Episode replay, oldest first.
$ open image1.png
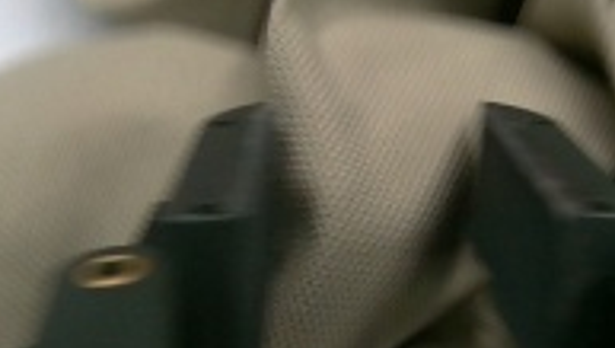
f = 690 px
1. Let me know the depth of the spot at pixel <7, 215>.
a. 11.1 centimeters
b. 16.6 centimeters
a
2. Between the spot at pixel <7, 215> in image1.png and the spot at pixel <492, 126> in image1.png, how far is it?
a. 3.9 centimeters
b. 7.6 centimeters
b
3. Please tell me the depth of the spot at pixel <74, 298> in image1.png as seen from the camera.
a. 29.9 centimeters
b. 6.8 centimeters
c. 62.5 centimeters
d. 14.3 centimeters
b
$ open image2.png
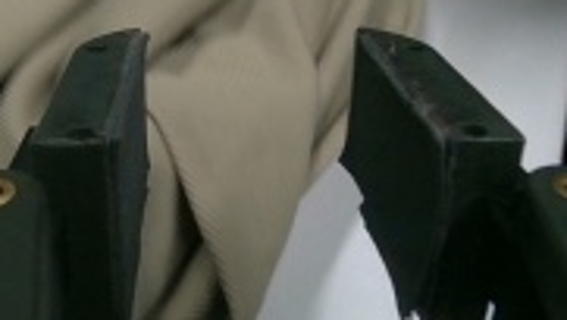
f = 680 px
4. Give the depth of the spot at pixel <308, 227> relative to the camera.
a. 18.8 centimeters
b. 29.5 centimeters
a
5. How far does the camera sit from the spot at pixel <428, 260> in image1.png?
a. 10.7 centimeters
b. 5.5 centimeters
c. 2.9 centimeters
a
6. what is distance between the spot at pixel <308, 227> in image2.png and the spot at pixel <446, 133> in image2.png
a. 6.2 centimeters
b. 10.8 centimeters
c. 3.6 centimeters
b
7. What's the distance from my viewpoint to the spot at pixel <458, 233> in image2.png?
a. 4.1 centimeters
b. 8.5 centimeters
b
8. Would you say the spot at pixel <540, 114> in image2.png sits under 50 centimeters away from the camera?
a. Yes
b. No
a
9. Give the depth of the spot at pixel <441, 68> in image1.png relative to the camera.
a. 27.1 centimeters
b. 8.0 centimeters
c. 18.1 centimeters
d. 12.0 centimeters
d
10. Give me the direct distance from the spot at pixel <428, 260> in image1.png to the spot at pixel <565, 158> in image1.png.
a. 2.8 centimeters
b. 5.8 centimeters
a
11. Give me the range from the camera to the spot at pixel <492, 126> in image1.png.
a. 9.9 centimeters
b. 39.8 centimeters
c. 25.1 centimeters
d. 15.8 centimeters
a
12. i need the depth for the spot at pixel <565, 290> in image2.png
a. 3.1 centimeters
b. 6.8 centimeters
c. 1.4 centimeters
b
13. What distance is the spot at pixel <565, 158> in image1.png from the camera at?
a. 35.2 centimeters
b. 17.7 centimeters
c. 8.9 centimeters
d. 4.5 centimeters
c
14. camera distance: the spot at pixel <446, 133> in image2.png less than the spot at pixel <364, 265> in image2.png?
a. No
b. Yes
b
